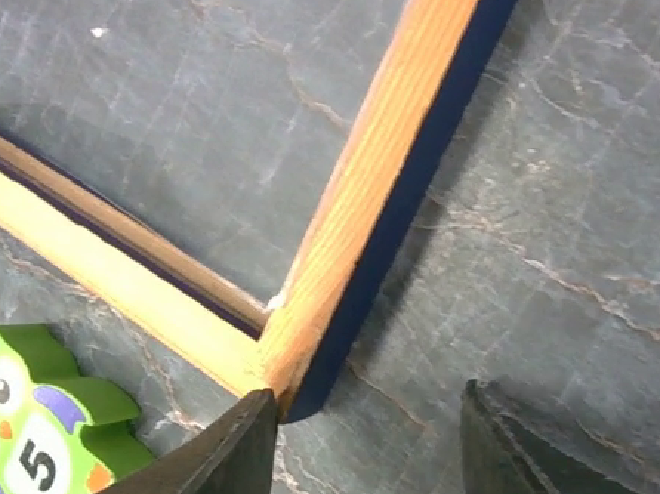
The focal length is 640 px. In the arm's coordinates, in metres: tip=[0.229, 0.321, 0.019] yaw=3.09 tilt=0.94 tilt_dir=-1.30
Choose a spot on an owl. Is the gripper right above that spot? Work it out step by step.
Owl: pixel (39, 438)
Going straight down, the gripper lands at: (390, 394)
Offset right in the picture ≈ -0.107 m
Offset up in the picture ≈ -0.017 m
Picture right, in the arm's axes = (cos(yaw), sin(yaw)) = (cos(3.09), sin(3.09)) = (-0.999, 0.052)
Picture up, in the arm's axes = (-sin(yaw), cos(yaw)) = (-0.052, -0.999)
Move = offset right * picture right + offset up * picture up = -0.107 * (-0.999, 0.052) + (-0.017) * (-0.052, -0.999) = (0.108, 0.011) m
Goal = tip + move = (0.229, 0.321) + (0.108, 0.011) = (0.337, 0.332) m
Length of the move = sqrt(0.108^2 + 0.011^2) = 0.109 m
Lined up (within 0.02 m)? 0.109 >= 0.02, so no
